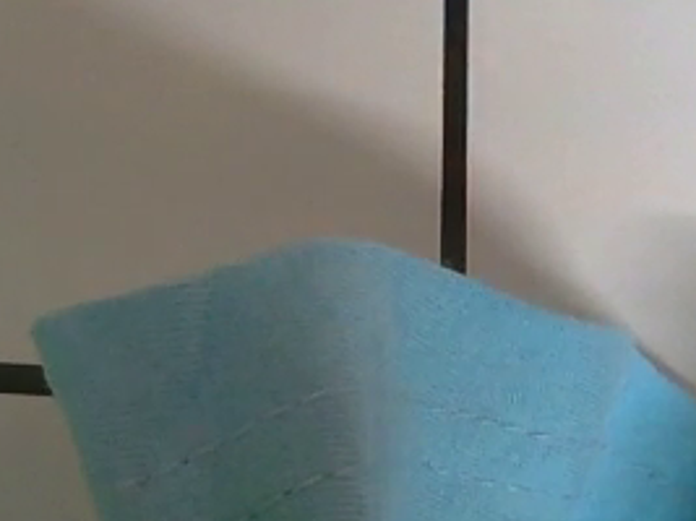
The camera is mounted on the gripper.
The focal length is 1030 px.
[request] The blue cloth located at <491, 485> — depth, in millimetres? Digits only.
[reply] 139
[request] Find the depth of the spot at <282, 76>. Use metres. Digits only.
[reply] 0.151
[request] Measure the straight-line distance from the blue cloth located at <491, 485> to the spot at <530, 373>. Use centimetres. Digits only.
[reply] 1.6
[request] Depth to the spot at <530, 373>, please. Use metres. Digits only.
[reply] 0.143
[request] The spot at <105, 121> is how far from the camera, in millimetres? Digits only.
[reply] 143
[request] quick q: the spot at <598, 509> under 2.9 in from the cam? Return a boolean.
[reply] false
